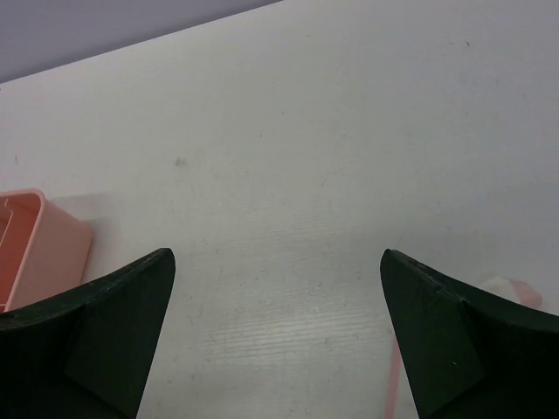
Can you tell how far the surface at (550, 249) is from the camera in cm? Roughly 28.1 centimetres
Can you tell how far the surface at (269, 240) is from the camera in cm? Roughly 35.4 centimetres
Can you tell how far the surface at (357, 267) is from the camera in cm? Roughly 31.9 centimetres
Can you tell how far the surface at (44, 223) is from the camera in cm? Roughly 34.4 centimetres
